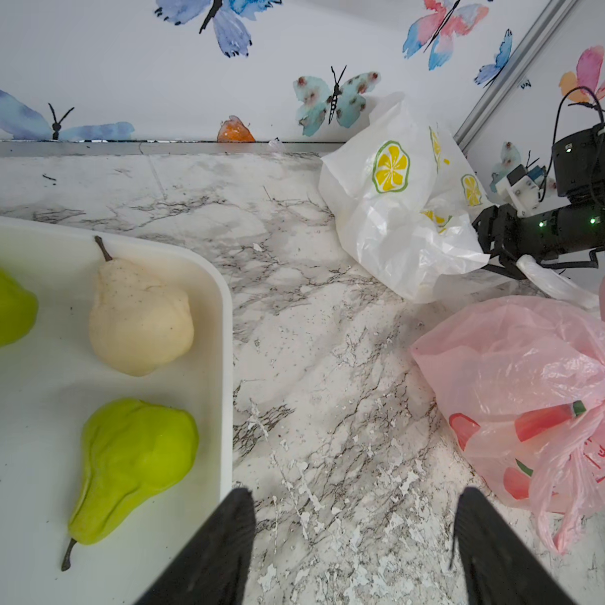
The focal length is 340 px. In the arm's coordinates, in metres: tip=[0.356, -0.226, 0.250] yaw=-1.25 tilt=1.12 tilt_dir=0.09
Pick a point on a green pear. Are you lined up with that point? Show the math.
Green pear: pixel (134, 456)
Spot straight below the gripper: (228, 535)
Offset right in the image ≈ -0.074 m
Offset up in the image ≈ 0.036 m
Image right, in the arm's axes = (cos(yaw), sin(yaw)) = (cos(-1.25), sin(-1.25)) = (0.315, -0.949)
Image up, in the arm's axes = (-sin(yaw), cos(yaw)) = (0.949, 0.315)
Move = offset right × image right + offset up × image up = -0.074 × (0.315, -0.949) + 0.036 × (0.949, 0.315) = (0.011, 0.082) m
Target = tip + move = (0.356, -0.226) + (0.011, 0.082) = (0.367, -0.144) m
Distance to move = √(0.011² + 0.082²) = 0.083 m
Lined up (within 0.02 m)? 0.083 ≥ 0.02, so no
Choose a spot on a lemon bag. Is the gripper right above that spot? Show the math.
Lemon bag: pixel (390, 221)
Spot straight below the gripper: (228, 535)
Offset right in the image ≈ 0.126 m
Offset up in the image ≈ 0.313 m
Image right, in the arm's axes = (cos(yaw), sin(yaw)) = (cos(-1.25), sin(-1.25)) = (0.315, -0.949)
Image up, in the arm's axes = (-sin(yaw), cos(yaw)) = (0.949, 0.315)
Move = offset right × image right + offset up × image up = 0.126 × (0.315, -0.949) + 0.313 × (0.949, 0.315) = (0.337, -0.021) m
Target = tip + move = (0.356, -0.226) + (0.337, -0.021) = (0.693, -0.247) m
Distance to move = √(0.337² + (-0.021)²) = 0.338 m
Lined up (within 0.02 m)? 0.338 ≥ 0.02, so no
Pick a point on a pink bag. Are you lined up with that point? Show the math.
Pink bag: pixel (537, 377)
Spot straight below the gripper: (228, 535)
Offset right in the image ≈ 0.236 m
Offset up in the image ≈ 0.114 m
Image right, in the arm's axes = (cos(yaw), sin(yaw)) = (cos(-1.25), sin(-1.25)) = (0.315, -0.949)
Image up, in the arm's axes = (-sin(yaw), cos(yaw)) = (0.949, 0.315)
Move = offset right × image right + offset up × image up = 0.236 × (0.315, -0.949) + 0.114 × (0.949, 0.315) = (0.183, -0.188) m
Target = tip + move = (0.356, -0.226) + (0.183, -0.188) = (0.539, -0.414) m
Distance to move = √(0.183² + (-0.188)²) = 0.262 m
Lined up (within 0.02 m)? 0.262 ≥ 0.02, so no
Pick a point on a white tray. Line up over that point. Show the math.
White tray: pixel (222, 324)
Spot straight below the gripper: (228, 535)
Offset right in the image ≈ -0.040 m
Offset up in the image ≈ 0.133 m
Image right, in the arm's axes = (cos(yaw), sin(yaw)) = (cos(-1.25), sin(-1.25)) = (0.315, -0.949)
Image up, in the arm's axes = (-sin(yaw), cos(yaw)) = (0.949, 0.315)
Move = offset right × image right + offset up × image up = -0.040 × (0.315, -0.949) + 0.133 × (0.949, 0.315) = (0.114, 0.080) m
Target = tip + move = (0.356, -0.226) + (0.114, 0.080) = (0.470, -0.146) m
Distance to move = √(0.114² + 0.080²) = 0.139 m
Lined up to begin with (within 0.02 m)? 0.139 ≥ 0.02, so no
